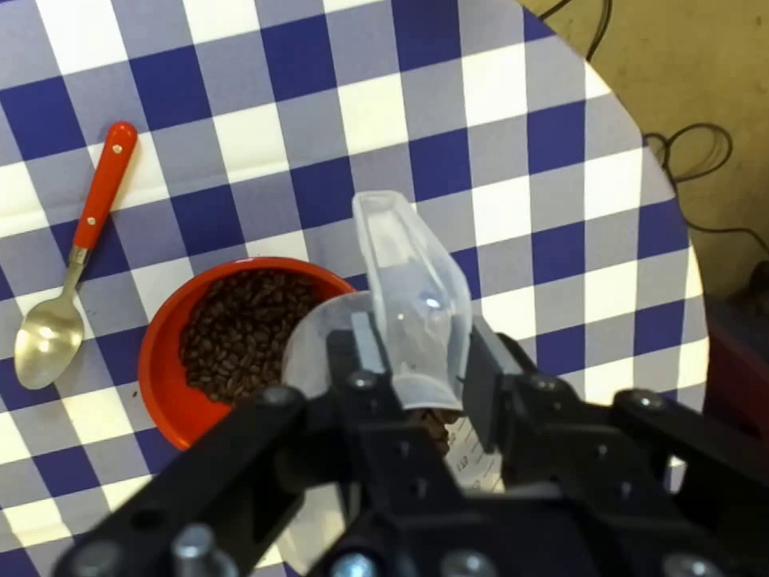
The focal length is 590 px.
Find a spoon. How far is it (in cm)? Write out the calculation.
Pixel: (48, 339)
Opposite edges: (26, 388), (132, 154)
Apparent span = √((132 - 26)² + (388 - 154)²) = 257 px
Real span ≈ 18.2 cm
Depth = focal length · real span / apparent span = 590 · 18.2 / 257 = 41.8 cm
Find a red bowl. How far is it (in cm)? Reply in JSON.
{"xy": [183, 413], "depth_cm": 42.4}
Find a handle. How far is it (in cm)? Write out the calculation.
Pixel: (119, 143)
Opposite edges: (84, 249), (126, 122)
Apparent span = √((126 - 84)² + (249 - 122)²) = 134 px
Real span ≈ 8.9 cm
Depth = focal length · real span / apparent span = 590 · 8.9 / 134 = 39.2 cm
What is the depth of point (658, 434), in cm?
11.4
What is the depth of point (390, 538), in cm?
8.4
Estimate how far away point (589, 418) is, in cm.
11.7
